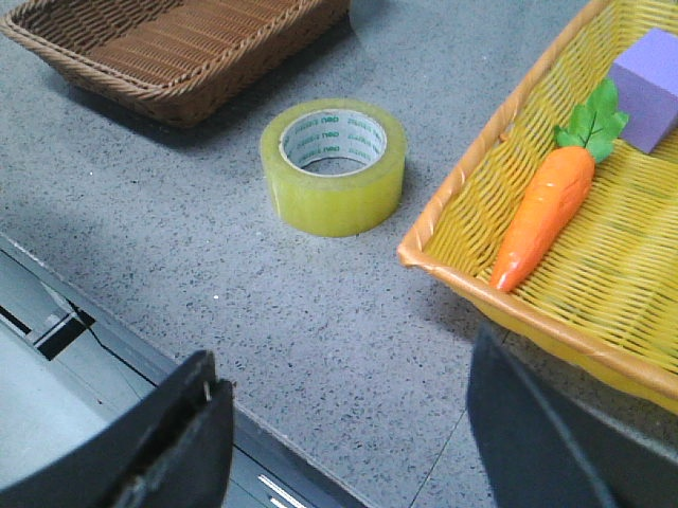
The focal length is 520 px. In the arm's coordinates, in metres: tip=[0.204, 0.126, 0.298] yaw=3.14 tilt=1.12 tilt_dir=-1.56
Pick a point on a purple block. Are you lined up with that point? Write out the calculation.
Purple block: at (643, 73)
Going straight down, the gripper lands: below the picture
Error right in the picture ≈ 0.223 m
Error up in the picture ≈ 0.301 m
Picture right, in the arm's axes = (cos(yaw), sin(yaw)) = (cos(3.14), sin(3.14)) = (-1.000, 0.002)
Picture up, in the arm's axes = (-sin(yaw), cos(yaw)) = (-0.002, -1.000)
Move = error right × picture right + error up × picture up = 0.223 × (-1.000, 0.002) + 0.301 × (-0.002, -1.000) = (-0.224, -0.301) m
New position = tip + move = (0.204, 0.126) + (-0.224, -0.301) = (-0.020, -0.175) m
Length of the move = √((-0.224)² + (-0.301)²) = 0.375 m
Lined up (within 0.02 m)? 0.375 ≥ 0.02, so no
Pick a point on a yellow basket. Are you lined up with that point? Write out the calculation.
Yellow basket: at (599, 302)
Going straight down, the gripper lands: below the picture
Error right in the picture ≈ 0.160 m
Error up in the picture ≈ 0.149 m
Picture right, in the arm's axes = (cos(yaw), sin(yaw)) = (cos(3.14), sin(3.14)) = (-1.000, 0.002)
Picture up, in the arm's axes = (-sin(yaw), cos(yaw)) = (-0.002, -1.000)
Move = error right × picture right + error up × picture up = 0.160 × (-1.000, 0.002) + 0.149 × (-0.002, -1.000) = (-0.160, -0.149) m
New position = tip + move = (0.204, 0.126) + (-0.160, -0.149) = (0.044, -0.023) m
Length of the move = √((-0.160)² + (-0.149)²) = 0.219 m
Lined up (within 0.02 m)? 0.219 ≥ 0.02, so no
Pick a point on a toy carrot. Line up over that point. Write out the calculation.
Toy carrot: at (556, 191)
Going straight down, the gripper lands: below the picture
Error right in the picture ≈ 0.144 m
Error up in the picture ≈ 0.216 m
Picture right, in the arm's axes = (cos(yaw), sin(yaw)) = (cos(3.14), sin(3.14)) = (-1.000, 0.002)
Picture up, in the arm's axes = (-sin(yaw), cos(yaw)) = (-0.002, -1.000)
Move = error right × picture right + error up × picture up = 0.144 × (-1.000, 0.002) + 0.216 × (-0.002, -1.000) = (-0.144, -0.216) m
New position = tip + move = (0.204, 0.126) + (-0.144, -0.216) = (0.060, -0.090) m
Length of the move = √((-0.144)² + (-0.216)²) = 0.260 m
Already lined up (within 0.02 m)? 0.260 ≥ 0.02, so no
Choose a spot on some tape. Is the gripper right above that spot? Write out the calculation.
Tape: at (346, 203)
Going straight down, the gripper lands: below the picture
Error right in the picture ≈ -0.001 m
Error up in the picture ≈ 0.217 m
Picture right, in the arm's axes = (cos(yaw), sin(yaw)) = (cos(3.14), sin(3.14)) = (-1.000, 0.002)
Picture up, in the arm's axes = (-sin(yaw), cos(yaw)) = (-0.002, -1.000)
Move = error right × picture right + error up × picture up = -0.001 × (-1.000, 0.002) + 0.217 × (-0.002, -1.000) = (0.001, -0.217) m
New position = tip + move = (0.204, 0.126) + (0.001, -0.217) = (0.205, -0.091) m
Length of the move = √(0.001² + (-0.217)²) = 0.217 m
Lined up (within 0.02 m)? 0.217 ≥ 0.02, so no
